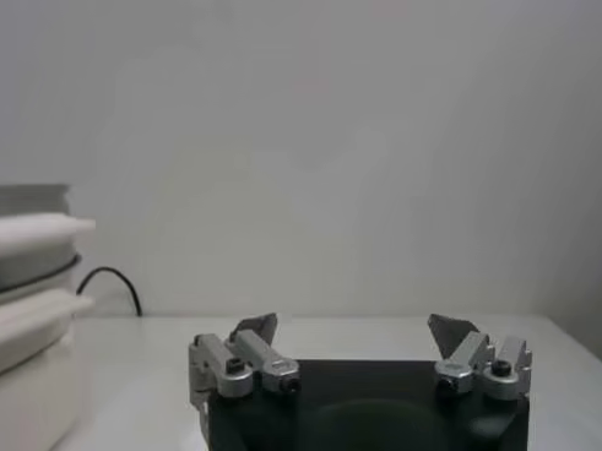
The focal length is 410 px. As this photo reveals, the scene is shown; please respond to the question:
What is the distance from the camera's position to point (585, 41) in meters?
0.526

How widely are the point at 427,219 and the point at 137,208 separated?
0.445 meters

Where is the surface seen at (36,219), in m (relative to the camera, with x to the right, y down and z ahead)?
(-0.185, -0.004, 0.301)

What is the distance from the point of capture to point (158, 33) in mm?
614

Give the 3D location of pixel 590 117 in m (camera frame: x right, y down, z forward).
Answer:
(0.409, -0.153, 0.539)

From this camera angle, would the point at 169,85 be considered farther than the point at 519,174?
Yes

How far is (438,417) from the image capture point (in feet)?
0.412

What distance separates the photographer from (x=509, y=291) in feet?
1.931

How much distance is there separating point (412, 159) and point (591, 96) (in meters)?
0.263

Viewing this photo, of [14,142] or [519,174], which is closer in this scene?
[519,174]

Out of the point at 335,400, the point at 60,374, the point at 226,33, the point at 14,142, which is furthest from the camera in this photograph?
the point at 14,142

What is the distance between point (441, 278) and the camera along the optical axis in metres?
0.601

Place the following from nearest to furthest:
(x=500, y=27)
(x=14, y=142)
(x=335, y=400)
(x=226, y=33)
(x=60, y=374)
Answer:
(x=335, y=400)
(x=60, y=374)
(x=500, y=27)
(x=226, y=33)
(x=14, y=142)

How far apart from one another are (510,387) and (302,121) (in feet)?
1.676

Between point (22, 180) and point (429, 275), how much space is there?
2.171 feet

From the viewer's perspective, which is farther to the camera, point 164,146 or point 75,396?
point 164,146

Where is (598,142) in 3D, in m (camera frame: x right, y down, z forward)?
(0.425, -0.118, 0.542)

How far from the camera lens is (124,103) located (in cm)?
63.9

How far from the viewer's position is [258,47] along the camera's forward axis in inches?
23.24

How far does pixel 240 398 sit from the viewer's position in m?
0.141

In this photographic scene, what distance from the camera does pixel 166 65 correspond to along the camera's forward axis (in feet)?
2.028

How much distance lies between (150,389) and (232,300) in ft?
0.715

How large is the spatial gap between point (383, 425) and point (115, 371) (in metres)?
0.458
